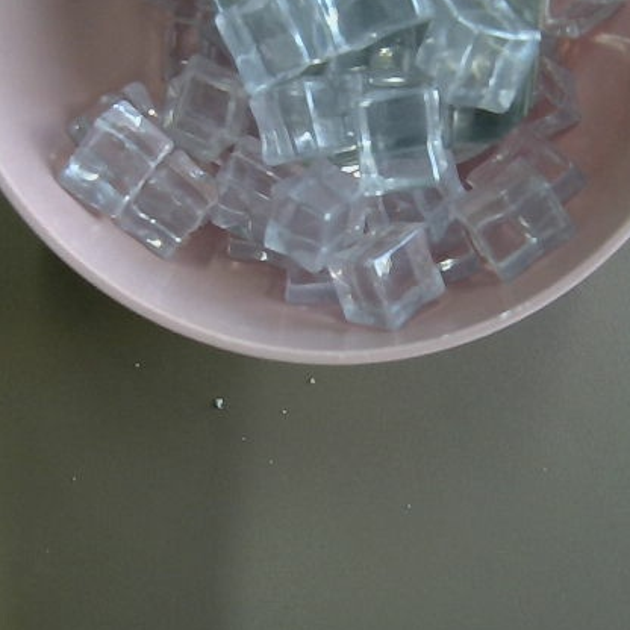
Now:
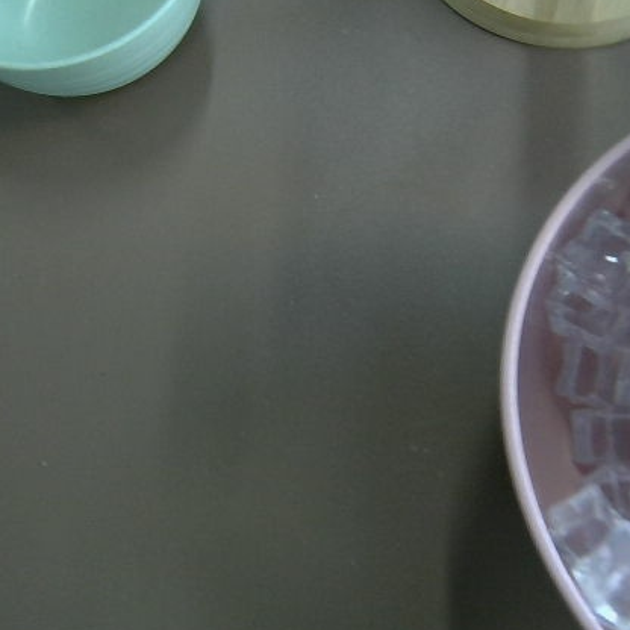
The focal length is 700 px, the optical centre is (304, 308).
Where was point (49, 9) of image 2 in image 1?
out of view
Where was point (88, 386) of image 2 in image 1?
out of view
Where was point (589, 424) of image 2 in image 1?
[172, 34]
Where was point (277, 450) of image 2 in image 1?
out of view
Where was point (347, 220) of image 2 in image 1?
out of view
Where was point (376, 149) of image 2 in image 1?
out of view
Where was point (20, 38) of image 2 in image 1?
out of view
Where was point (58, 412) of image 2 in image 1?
out of view
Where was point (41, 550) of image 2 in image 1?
out of view
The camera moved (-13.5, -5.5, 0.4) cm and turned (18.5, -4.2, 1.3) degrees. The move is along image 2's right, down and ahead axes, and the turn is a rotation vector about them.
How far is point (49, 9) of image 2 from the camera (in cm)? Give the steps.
Same point in image 1: out of view, so can't triangulate
Estimated depth ≈ 35.7 cm
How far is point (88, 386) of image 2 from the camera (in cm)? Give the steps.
Same point in image 1: out of view, so can't triangulate
Estimated depth ≈ 30.7 cm
